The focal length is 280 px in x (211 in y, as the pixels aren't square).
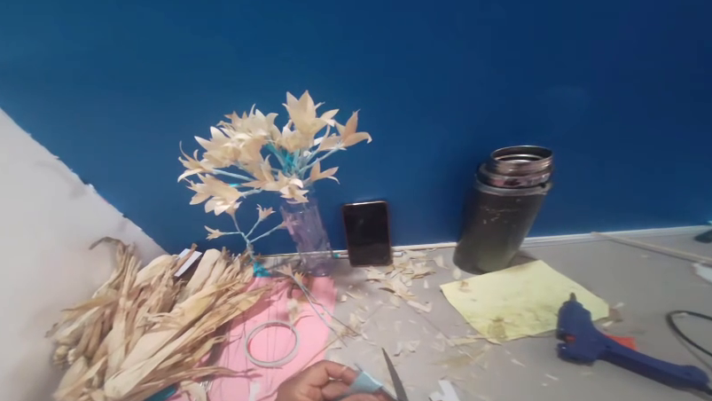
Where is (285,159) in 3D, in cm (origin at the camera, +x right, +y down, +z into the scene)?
(-8.4, -6.4, 34.1)

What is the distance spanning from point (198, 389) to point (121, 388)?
0.096 metres

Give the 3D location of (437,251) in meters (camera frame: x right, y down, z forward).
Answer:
(0.150, 0.131, 0.559)

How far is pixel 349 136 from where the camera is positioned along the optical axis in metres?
0.354

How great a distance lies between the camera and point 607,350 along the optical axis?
1.132 ft

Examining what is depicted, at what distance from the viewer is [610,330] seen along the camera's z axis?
1.303 feet

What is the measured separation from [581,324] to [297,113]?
0.469 m

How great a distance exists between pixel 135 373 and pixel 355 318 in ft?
1.032

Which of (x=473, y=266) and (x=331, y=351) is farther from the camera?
(x=473, y=266)

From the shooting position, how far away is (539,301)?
0.435m

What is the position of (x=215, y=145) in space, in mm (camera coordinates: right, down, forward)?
(-141, -75, 280)

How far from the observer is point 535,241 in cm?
56.6

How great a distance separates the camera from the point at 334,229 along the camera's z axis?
499 millimetres

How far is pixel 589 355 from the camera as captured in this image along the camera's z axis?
0.341 meters

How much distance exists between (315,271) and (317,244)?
0.103 m

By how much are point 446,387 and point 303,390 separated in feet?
0.660

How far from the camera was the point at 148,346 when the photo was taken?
0.297 metres

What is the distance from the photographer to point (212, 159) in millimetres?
337

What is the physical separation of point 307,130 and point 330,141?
3.41 inches
